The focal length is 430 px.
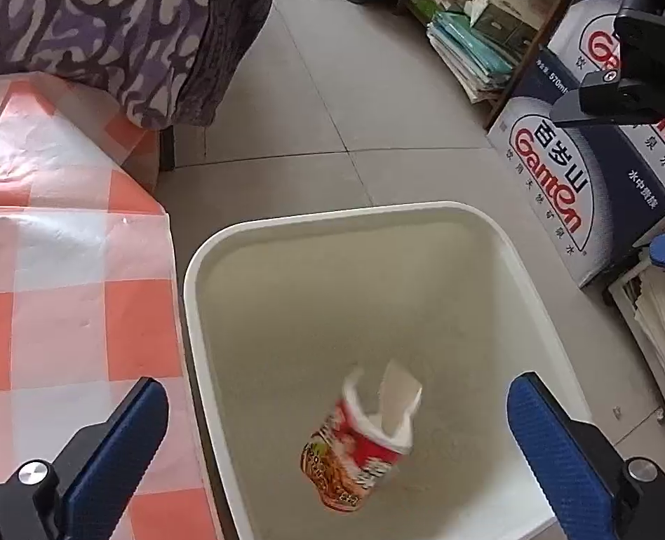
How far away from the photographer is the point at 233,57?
18.28 inches

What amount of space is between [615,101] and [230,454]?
21.4 cm

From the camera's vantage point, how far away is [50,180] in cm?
24.3

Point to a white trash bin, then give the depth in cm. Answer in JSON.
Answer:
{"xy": [334, 221], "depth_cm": 26.7}

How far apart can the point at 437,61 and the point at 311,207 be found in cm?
59.7

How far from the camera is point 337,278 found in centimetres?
30.5

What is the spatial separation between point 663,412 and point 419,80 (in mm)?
830

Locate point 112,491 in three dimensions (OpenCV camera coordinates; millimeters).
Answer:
(-47, 47, 74)

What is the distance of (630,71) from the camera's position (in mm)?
105

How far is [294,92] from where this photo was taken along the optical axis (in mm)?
742

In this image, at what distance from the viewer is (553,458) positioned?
8.1 cm

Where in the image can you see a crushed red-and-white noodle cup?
(365, 447)

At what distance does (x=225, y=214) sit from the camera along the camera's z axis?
22.48 inches

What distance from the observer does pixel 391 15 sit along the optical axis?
3.361 ft

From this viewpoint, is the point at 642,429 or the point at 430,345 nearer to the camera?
the point at 430,345

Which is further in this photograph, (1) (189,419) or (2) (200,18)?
(2) (200,18)

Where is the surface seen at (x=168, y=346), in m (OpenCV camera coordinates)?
(-0.083, 0.039, 0.206)

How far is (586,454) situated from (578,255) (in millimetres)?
687

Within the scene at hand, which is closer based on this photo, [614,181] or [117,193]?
[117,193]
